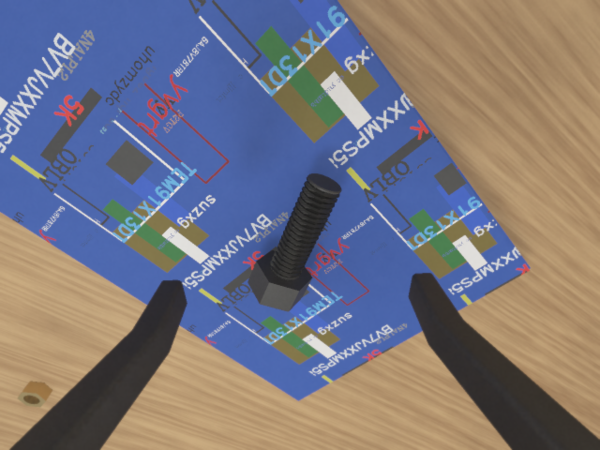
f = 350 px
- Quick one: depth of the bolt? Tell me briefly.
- Roughly 154 mm from the viewpoint.
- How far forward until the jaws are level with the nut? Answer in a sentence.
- It's 60 mm.
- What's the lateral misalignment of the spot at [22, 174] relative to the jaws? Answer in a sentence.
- My estimate is 120 mm left.
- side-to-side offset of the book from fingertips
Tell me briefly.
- 31 mm left to line up with the book.
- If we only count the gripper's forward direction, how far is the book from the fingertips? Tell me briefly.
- 58 mm ahead.
